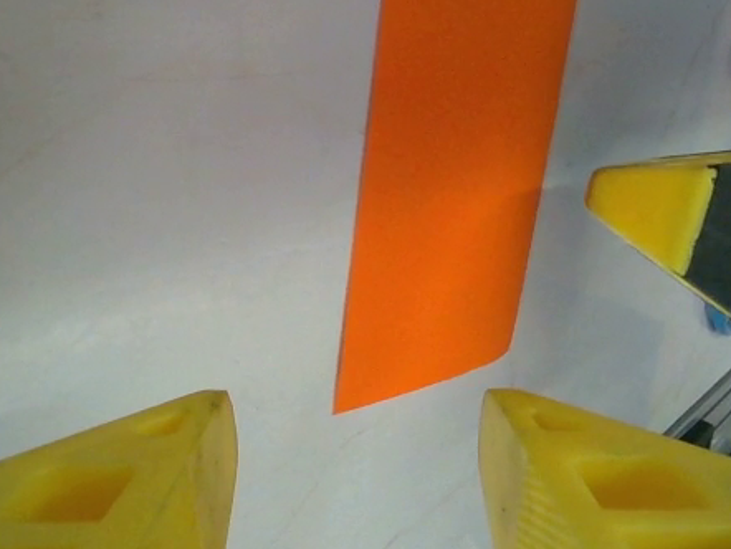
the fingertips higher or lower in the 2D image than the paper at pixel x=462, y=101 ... lower
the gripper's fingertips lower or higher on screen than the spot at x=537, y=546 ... higher
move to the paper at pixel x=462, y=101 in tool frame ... right by 37 mm, up by 1 mm, forward by 141 mm
